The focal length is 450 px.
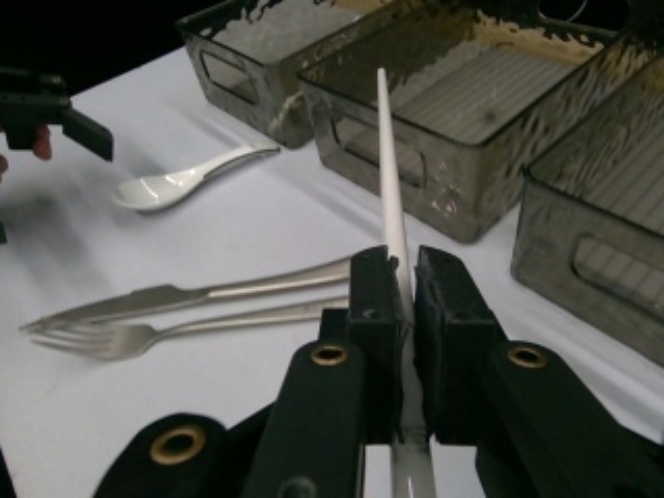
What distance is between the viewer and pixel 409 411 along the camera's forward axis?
8.3 centimetres

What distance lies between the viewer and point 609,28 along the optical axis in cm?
37.3

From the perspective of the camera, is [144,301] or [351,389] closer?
[351,389]

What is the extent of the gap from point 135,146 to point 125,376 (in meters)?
0.256

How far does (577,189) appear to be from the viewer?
0.903 feet

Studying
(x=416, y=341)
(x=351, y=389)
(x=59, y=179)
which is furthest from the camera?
(x=59, y=179)

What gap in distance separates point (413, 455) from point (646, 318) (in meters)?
0.179

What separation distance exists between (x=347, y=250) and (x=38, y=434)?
0.664ft

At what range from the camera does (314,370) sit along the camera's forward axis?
2.59 inches

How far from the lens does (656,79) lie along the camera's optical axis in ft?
0.913

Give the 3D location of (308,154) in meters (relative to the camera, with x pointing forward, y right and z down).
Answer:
(0.380, -0.019, -0.079)

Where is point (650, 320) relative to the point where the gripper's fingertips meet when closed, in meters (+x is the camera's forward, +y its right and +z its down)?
(0.086, 0.131, 0.026)

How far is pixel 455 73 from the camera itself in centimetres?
42.8

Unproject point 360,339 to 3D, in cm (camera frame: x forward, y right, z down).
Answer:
(7.4, 0.5, 1.5)

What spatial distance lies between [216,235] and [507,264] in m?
0.201

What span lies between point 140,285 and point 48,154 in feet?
0.419

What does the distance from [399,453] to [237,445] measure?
3.1 cm

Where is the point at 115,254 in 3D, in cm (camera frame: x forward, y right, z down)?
(34.1, -15.9, 0.4)

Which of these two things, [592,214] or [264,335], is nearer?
[592,214]

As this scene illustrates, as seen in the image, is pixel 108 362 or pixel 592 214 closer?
pixel 592 214

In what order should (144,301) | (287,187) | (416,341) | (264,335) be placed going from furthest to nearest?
(287,187) > (144,301) > (264,335) > (416,341)

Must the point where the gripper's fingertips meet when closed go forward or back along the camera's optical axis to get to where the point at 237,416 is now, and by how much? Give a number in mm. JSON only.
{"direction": "forward", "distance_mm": 124}

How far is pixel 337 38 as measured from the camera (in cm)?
35.5

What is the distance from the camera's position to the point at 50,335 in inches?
11.61

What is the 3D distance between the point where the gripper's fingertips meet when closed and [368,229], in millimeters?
197

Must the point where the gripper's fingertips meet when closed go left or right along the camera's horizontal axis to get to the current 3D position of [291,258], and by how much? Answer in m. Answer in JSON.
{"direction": "left", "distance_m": 0.041}

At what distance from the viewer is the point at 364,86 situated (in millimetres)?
360
